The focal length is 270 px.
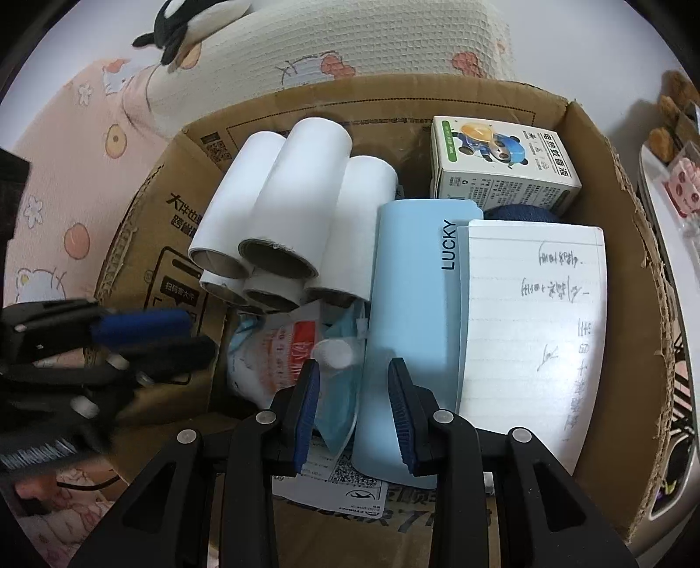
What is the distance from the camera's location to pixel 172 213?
0.165 m

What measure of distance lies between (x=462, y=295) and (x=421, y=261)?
0.027 meters

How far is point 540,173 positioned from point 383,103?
10.2 centimetres

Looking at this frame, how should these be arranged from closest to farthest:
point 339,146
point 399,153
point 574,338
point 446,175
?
point 574,338 < point 446,175 < point 339,146 < point 399,153

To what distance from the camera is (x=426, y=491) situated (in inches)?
4.35

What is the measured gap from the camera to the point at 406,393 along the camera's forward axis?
9.1 centimetres

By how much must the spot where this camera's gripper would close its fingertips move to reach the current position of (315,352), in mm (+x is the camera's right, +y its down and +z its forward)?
(-22, -4, 18)

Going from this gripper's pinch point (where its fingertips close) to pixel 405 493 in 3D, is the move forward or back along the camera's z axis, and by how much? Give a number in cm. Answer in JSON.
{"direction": "back", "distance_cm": 1.9}

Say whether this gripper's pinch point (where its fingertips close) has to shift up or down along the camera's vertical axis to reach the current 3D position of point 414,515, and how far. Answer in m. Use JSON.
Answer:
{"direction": "down", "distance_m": 0.066}

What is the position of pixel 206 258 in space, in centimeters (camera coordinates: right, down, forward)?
(-8.9, -2.2, 14.6)

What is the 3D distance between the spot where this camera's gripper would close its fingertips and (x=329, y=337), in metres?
0.034

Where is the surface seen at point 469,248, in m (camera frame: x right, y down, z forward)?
(0.051, -0.020, 0.108)

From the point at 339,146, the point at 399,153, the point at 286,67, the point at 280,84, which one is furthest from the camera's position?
the point at 280,84

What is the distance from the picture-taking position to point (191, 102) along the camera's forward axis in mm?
288

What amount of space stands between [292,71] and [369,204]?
0.269 m

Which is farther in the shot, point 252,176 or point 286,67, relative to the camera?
point 286,67

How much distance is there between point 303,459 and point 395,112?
185 millimetres

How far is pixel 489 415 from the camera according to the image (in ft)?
0.331

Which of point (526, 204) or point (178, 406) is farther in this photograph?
point (178, 406)

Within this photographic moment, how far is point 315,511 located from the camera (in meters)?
0.093

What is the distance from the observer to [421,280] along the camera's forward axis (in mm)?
126

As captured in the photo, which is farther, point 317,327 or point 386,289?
point 317,327

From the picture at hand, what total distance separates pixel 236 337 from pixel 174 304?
2.73 inches

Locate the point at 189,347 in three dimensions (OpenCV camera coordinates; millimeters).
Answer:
(-69, 22, 97)

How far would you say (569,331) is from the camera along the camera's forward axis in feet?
0.294

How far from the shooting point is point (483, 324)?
0.344 ft

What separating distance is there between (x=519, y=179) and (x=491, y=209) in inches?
1.06
